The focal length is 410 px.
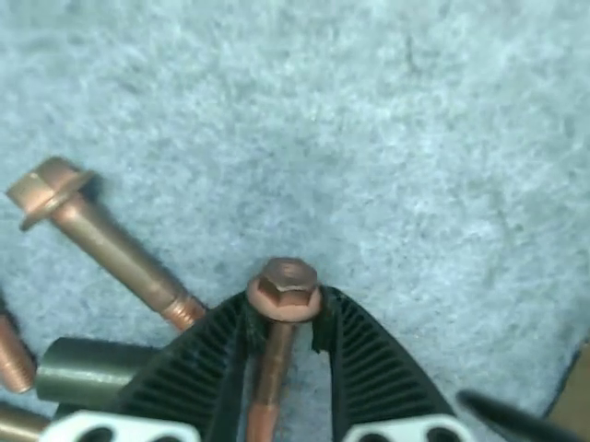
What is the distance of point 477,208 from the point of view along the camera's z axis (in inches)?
4.23

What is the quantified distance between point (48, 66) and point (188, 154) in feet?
0.118

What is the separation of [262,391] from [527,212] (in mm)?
86

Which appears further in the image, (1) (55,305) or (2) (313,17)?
(1) (55,305)

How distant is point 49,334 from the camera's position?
0.419 feet

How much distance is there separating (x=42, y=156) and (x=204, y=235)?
0.044 m

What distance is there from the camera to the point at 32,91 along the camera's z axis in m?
0.097

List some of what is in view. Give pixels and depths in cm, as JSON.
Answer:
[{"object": "sleeve", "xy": [82, 368], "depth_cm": 11.6}, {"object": "bolt", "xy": [285, 287], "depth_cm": 10.0}, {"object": "bench", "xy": [414, 139], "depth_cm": 10.0}]

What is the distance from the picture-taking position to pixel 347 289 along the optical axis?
0.390 feet

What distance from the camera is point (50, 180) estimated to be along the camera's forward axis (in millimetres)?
93

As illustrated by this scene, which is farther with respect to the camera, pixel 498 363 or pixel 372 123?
pixel 498 363

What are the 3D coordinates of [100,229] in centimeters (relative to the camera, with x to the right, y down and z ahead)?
(-5.0, 0.2, 10.2)

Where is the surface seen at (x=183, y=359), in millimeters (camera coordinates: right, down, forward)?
(-27, 30, 91)

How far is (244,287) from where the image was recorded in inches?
4.70

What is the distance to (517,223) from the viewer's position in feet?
0.358

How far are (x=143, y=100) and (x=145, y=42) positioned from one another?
13mm

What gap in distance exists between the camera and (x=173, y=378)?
0.285 feet

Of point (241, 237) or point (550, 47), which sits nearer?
point (550, 47)
